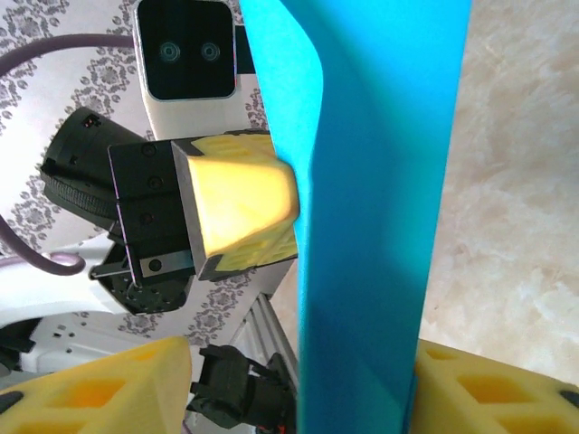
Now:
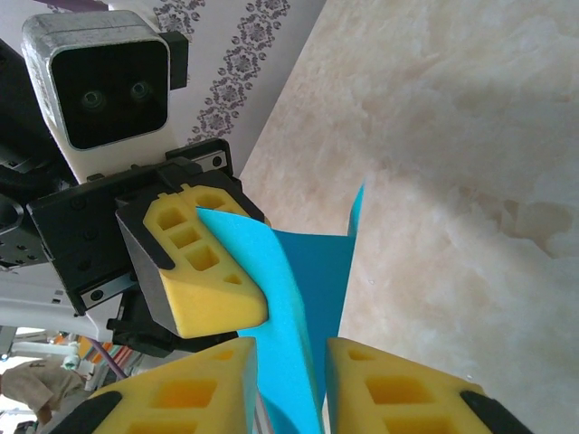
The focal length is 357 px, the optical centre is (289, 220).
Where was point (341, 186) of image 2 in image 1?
hidden
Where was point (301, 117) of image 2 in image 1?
hidden
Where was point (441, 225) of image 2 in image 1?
[528, 300]
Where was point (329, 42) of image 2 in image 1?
hidden
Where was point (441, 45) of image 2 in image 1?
[504, 157]
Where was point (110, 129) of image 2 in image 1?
moved
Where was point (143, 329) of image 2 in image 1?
[221, 394]
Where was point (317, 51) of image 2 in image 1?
hidden
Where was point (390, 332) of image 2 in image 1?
hidden
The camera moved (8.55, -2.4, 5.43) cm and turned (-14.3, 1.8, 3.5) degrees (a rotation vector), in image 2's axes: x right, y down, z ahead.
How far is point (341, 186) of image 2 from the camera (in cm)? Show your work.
Match in image 1: hidden, so can't triangulate
Depth by eye ≈ 38.0 cm
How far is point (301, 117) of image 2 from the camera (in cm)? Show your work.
Match in image 1: hidden, so can't triangulate
Depth by eye ≈ 52.3 cm
